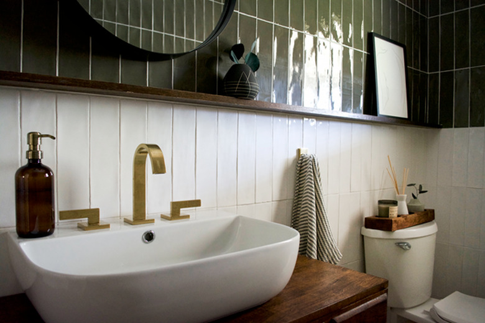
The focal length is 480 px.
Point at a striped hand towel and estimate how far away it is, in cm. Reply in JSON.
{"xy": [313, 213], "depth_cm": 174.7}
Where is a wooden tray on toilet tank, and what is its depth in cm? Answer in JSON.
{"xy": [399, 220], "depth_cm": 202.3}
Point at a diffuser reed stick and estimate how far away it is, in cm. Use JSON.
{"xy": [395, 177], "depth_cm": 230.7}
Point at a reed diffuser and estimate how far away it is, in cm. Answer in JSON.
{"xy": [398, 192], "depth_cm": 228.8}
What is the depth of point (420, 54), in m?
2.454
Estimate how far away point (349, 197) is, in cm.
205.3
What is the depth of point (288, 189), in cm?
181.2
